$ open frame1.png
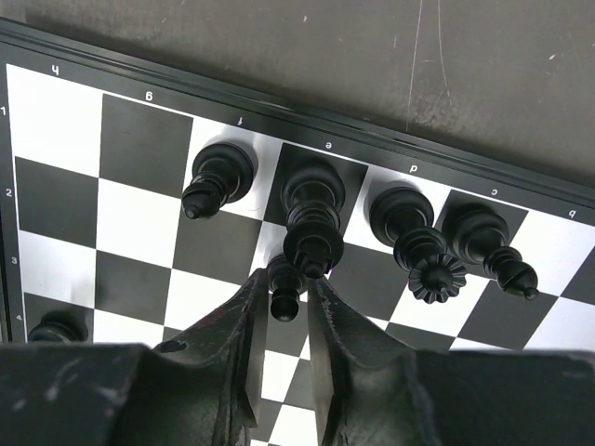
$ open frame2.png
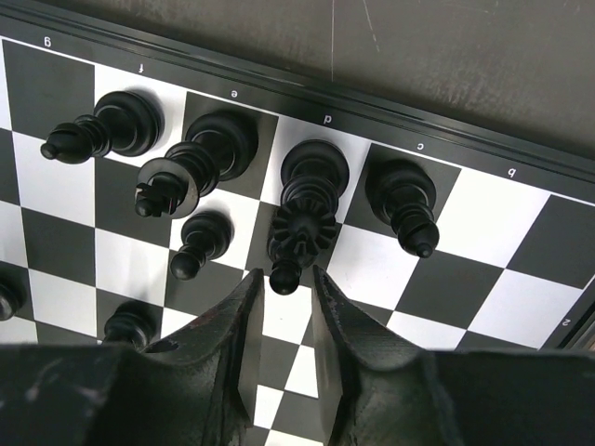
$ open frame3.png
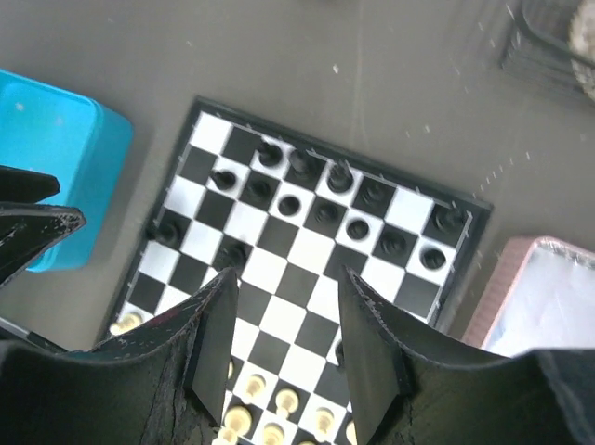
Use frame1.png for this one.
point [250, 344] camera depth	0.092 meters.
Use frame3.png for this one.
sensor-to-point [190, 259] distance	0.372 meters.
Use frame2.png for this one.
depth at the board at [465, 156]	0.133 meters.
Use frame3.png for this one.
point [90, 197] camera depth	0.383 meters.
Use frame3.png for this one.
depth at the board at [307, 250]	0.354 meters.
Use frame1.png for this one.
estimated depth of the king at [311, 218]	0.109 meters.
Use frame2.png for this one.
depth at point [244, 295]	0.110 meters.
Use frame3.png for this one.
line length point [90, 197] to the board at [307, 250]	0.238 meters.
